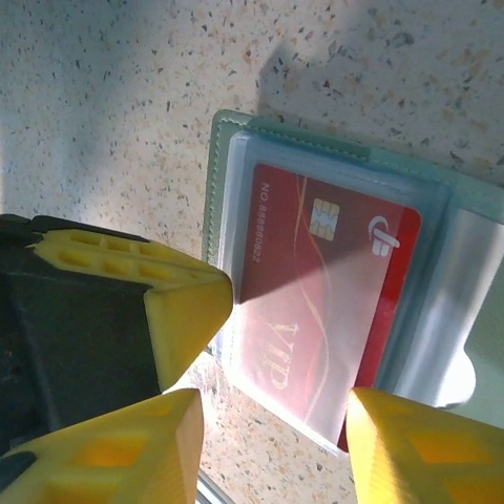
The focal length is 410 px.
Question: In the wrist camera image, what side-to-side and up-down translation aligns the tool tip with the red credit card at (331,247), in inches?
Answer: 0.7 inches to the right; 0.8 inches up

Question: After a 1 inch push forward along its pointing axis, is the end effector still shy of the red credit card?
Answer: yep

